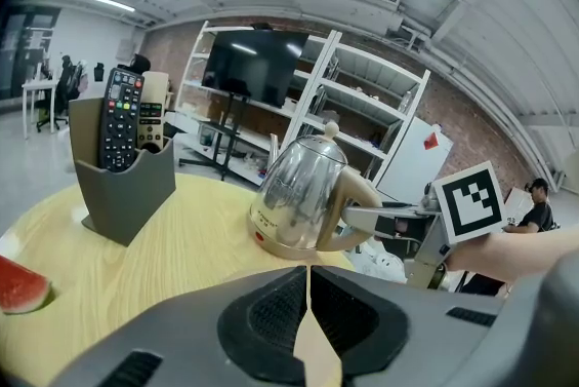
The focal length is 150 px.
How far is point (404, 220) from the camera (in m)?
0.165
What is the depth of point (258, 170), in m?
1.871
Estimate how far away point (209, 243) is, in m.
0.200
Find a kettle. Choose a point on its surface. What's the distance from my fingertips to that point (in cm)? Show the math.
Where the fingertips would meet: pixel (317, 261), depth ≈ 11.0 cm
Kettle: pixel (307, 186), depth ≈ 21.8 cm
Forward = object depth - fingertip depth = 21.8 - 11.0 = 10.8 cm
Right of the fingertips ≈ -0.6 cm
Down from the fingertips ≈ -6.0 cm
Distance = sqrt(forward^2 + right^2 + down^2) = sqrt(10.8^2 + (-0.6)^2 + (-6.0)^2) = 12.4 cm
